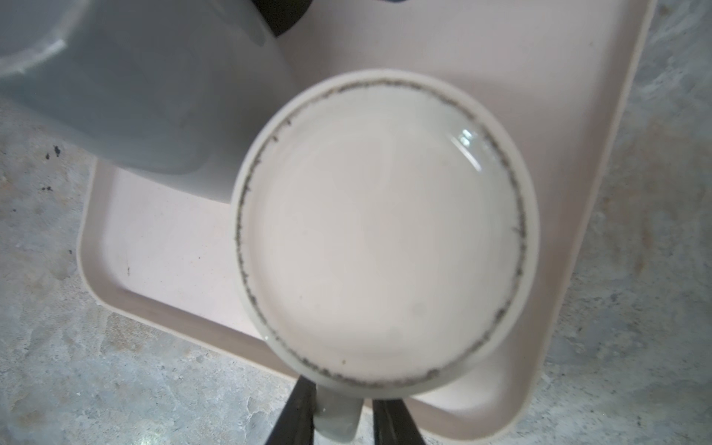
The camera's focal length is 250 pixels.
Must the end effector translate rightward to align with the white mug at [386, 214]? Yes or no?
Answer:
yes
